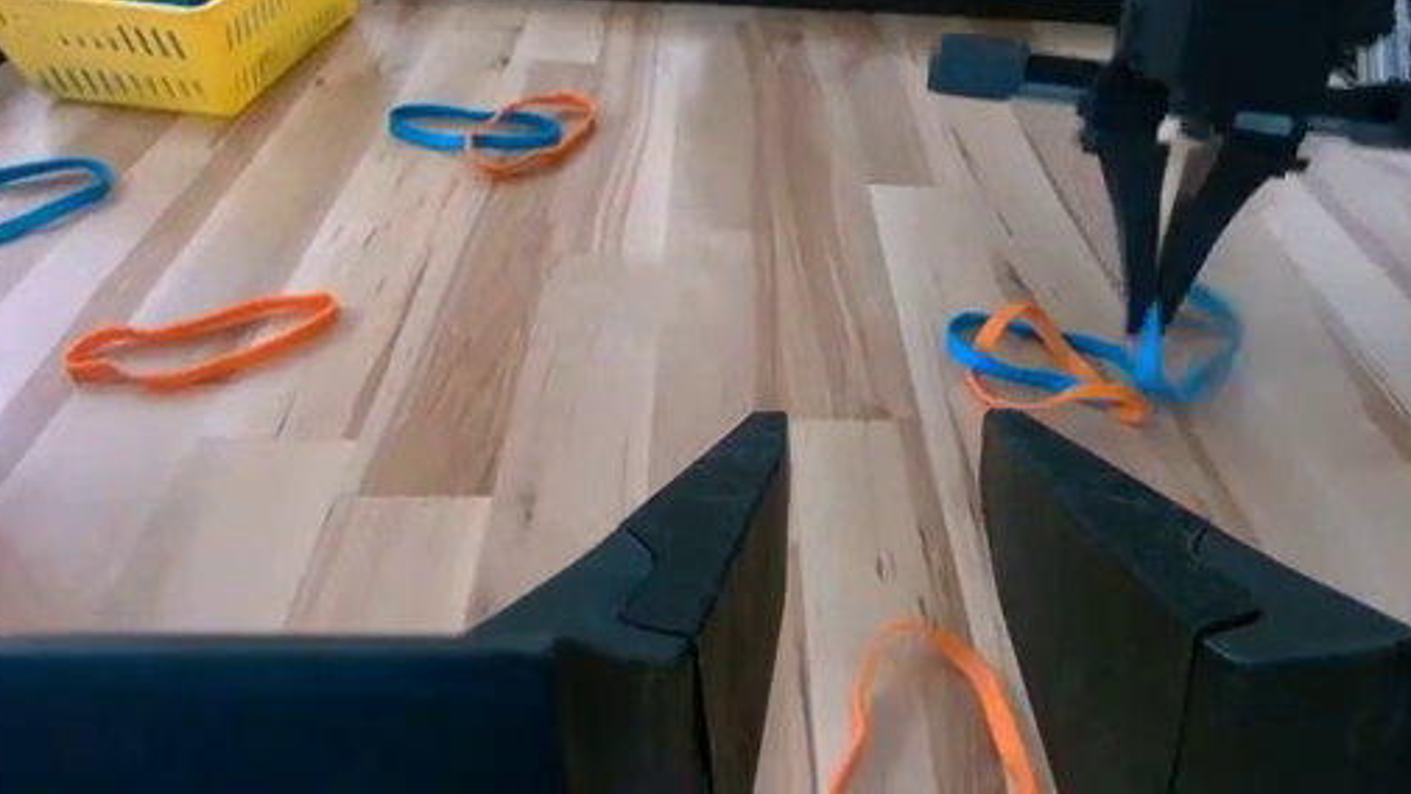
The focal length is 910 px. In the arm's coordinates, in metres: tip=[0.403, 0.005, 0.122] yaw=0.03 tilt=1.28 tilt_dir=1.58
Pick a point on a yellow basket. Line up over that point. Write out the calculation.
Yellow basket: at (115, 51)
Spot straight below the gripper: below the image
Gap right in the image ≈ -0.302 m
Gap up in the image ≈ 0.292 m
Image right, in the arm's axes = (cos(yaw), sin(yaw)) = (cos(0.03), sin(0.03)) = (1.000, 0.030)
Image up, in the arm's axes = (-sin(yaw), cos(yaw)) = (-0.030, 1.000)
Move = gap right * image right + gap up * image up = -0.302 * (1.000, 0.030) + 0.292 * (-0.030, 1.000) = (-0.311, 0.283) m
Target = tip + move = (0.403, 0.005) + (-0.311, 0.283) = (0.092, 0.288) m
Distance to move = sqrt((-0.311)^2 + 0.283^2) = 0.420 m
Lined up already (within 0.02 m)? 0.420 >= 0.02, so no
